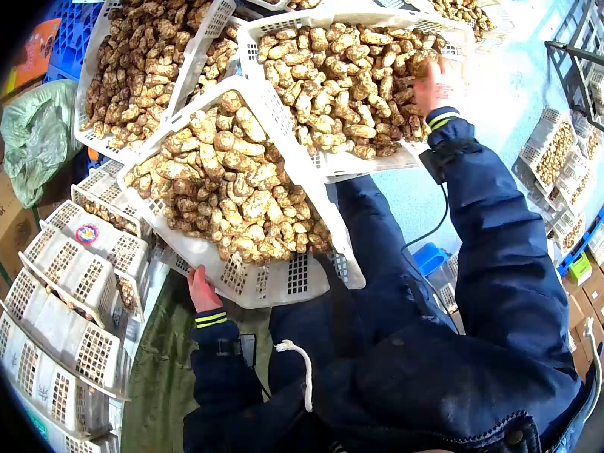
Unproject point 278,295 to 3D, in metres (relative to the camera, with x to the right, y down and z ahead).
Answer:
(-0.063, 0.176, 0.576)

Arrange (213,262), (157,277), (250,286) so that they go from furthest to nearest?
(157,277)
(250,286)
(213,262)

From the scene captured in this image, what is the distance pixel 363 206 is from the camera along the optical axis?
0.719 meters

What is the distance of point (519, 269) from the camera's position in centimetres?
17.3

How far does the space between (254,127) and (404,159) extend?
0.357m

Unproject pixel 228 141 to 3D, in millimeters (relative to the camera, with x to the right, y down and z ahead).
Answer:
(-97, -109, 277)

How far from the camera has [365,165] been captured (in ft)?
1.599

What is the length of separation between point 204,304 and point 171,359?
0.989 m

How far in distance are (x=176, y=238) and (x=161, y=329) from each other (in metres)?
0.919

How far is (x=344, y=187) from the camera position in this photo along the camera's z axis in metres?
0.856

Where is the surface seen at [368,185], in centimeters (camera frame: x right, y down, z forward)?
(23.7, -14.6, 80.0)

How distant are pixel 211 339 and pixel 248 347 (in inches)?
2.92

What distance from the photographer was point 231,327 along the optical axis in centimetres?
41.3

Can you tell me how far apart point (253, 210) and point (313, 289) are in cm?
26.2

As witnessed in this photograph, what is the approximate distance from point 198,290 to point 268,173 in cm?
28.7

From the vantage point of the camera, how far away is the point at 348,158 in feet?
1.639

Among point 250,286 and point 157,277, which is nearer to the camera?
point 250,286

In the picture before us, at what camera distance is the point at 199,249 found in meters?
0.520

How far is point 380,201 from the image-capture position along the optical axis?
2.408ft

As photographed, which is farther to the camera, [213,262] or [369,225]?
[369,225]

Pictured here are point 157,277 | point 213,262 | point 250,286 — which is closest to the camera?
point 213,262

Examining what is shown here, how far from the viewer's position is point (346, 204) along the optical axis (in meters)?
0.780
